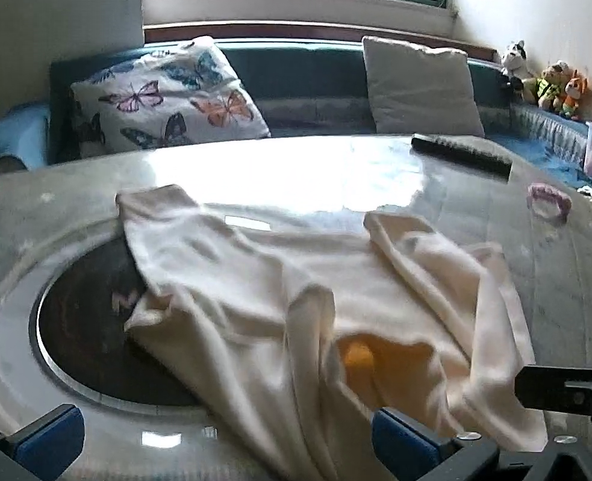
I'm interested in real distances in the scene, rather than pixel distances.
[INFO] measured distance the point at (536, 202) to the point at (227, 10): 230.5 cm
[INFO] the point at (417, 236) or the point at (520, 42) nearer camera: The point at (417, 236)
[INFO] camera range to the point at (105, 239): 39.3 cm
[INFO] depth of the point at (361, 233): 42.6 cm
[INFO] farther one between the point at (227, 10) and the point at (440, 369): The point at (227, 10)
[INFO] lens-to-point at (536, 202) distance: 54.9 cm
